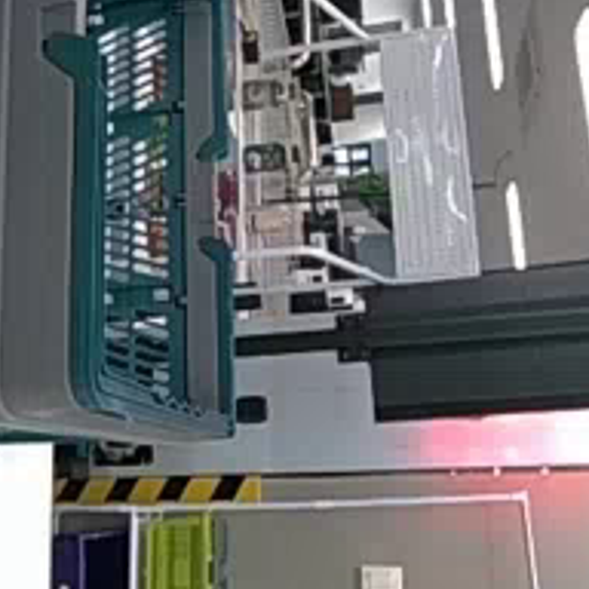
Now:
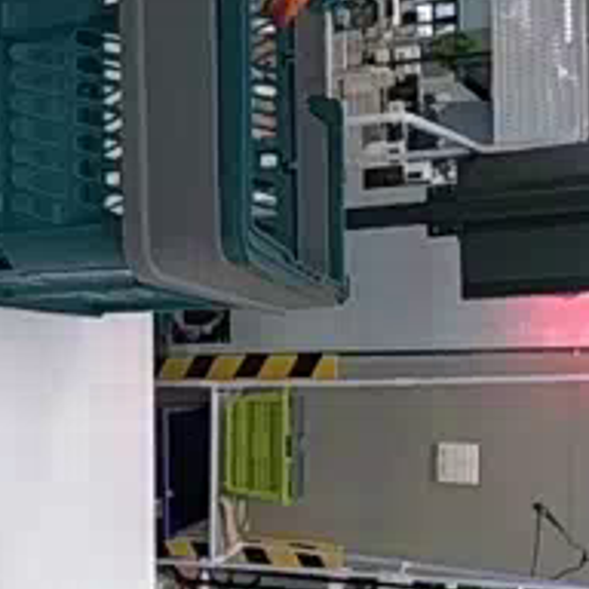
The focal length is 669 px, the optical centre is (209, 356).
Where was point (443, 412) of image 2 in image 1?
[365, 534]
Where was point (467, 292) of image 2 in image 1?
[381, 415]
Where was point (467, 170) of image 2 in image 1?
[375, 300]
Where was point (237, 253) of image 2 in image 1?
[85, 396]
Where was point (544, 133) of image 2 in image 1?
[441, 268]
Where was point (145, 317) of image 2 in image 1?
[43, 447]
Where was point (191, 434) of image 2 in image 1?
[110, 561]
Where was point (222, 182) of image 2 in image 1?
[72, 325]
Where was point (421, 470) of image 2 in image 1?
out of view
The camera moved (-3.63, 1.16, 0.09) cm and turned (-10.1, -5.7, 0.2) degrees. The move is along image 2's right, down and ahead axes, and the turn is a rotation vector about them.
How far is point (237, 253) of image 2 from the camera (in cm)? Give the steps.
In image 1: (85, 396)
Lens distortion: small
Corrected for the turn = (85, 396) rotated by (10.1, 5.7, -0.2) degrees = (152, 278)
Shift in x = 152 - 237 = -85 px
Pixels from centre = 152 - 209 = -57 px
Depth = (focal length * move right - pixels from centre * move ahead) / shift = (669 * (-3.63) - (-57) * 0.09) / (-85) = (-2428.47 - (-5.13)) / (-85) = -2423.34 / (-85) = 28.5 cm
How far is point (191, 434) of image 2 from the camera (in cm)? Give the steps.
In image 1: (110, 561)
Lens distortion: small
Corrected for the turn = (110, 561) rotated by (10.1, 5.7, -0.2) degrees = (180, 436)
Shift in x = 180 - 191 = -11 px
Pixels from centre = 180 - 209 = -29 px
Depth = (focal length * move right - pixels from centre * move ahead) / shift = (669 * (-3.63) - (-29) * 0.09) / (-11) = (-2428.47 - (-2.61)) / (-11) = -2425.86 / (-11) = 220.5 cm
